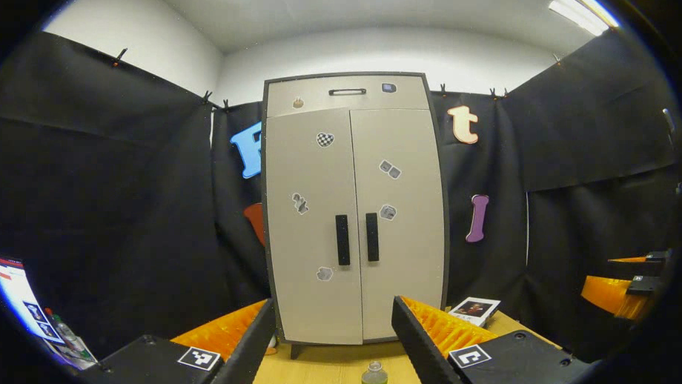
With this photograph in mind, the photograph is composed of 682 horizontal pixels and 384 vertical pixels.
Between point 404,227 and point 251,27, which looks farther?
point 251,27

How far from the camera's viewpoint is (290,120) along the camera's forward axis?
65.1 centimetres

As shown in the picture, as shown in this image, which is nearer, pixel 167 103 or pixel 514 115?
pixel 167 103

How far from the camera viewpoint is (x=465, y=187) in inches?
44.16

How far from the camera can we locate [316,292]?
0.612 meters

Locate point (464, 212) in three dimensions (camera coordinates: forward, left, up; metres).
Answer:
(1.119, -0.636, -0.116)

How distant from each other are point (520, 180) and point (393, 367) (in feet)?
4.035

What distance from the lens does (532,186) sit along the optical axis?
999 millimetres

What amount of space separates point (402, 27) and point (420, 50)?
373mm

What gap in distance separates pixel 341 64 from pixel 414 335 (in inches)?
74.93

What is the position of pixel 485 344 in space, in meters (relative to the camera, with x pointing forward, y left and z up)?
(0.065, -0.061, -0.071)

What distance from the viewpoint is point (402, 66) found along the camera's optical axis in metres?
1.554

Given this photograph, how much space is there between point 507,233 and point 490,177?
1.213ft

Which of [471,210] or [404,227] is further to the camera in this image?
[471,210]

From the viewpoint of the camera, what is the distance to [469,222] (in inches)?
43.84

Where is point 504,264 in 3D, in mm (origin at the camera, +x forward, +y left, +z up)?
(1059, -921, -453)

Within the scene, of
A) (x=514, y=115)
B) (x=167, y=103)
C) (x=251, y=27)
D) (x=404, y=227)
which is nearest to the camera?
(x=404, y=227)

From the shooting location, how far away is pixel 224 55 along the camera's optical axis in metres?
1.643

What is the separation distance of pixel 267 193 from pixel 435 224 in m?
0.470

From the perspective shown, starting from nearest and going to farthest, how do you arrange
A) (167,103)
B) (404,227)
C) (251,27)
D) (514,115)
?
(404,227) → (167,103) → (514,115) → (251,27)

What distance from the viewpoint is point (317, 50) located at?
1.608m

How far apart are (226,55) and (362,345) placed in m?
2.523

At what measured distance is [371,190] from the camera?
24.48 inches
